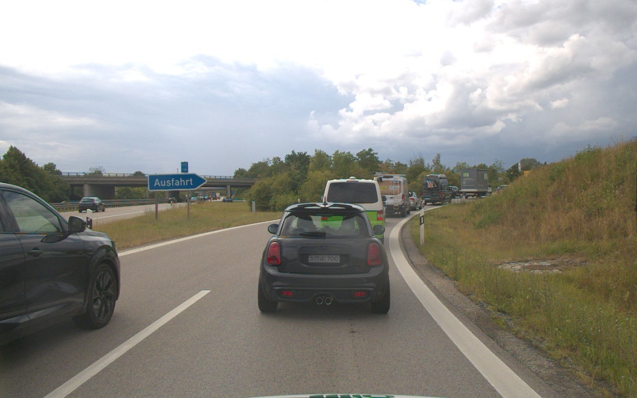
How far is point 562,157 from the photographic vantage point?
2553cm

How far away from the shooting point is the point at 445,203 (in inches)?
1841

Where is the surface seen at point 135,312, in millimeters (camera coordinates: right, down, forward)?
(-2492, 1472, 7095)

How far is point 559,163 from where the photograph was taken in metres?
24.0

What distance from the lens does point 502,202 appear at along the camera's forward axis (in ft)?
92.6

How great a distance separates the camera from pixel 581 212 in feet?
49.9

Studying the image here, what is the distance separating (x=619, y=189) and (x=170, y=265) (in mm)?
12342

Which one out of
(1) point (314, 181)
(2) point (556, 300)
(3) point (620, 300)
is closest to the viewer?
(2) point (556, 300)

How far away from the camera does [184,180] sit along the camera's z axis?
32.4 m

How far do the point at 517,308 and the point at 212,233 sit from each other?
14.7 m

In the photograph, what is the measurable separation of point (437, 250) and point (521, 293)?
687 cm

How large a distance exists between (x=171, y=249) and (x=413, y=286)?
8.05 metres

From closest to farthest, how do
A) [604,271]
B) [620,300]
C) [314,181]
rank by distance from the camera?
[620,300]
[604,271]
[314,181]

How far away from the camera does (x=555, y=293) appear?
24.9 ft

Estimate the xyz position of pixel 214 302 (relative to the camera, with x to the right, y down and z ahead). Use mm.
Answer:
(-1609, 1491, 7862)

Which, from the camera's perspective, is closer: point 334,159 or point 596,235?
point 596,235

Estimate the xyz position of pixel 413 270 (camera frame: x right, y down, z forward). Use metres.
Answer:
(1.86, 1.47, 11.11)

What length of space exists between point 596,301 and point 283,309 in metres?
4.91

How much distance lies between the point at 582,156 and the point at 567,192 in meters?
4.71

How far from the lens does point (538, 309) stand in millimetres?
7180

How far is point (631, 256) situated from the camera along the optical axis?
10.8 metres

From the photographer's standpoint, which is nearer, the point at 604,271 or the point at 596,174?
the point at 604,271

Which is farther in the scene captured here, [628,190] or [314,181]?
[314,181]
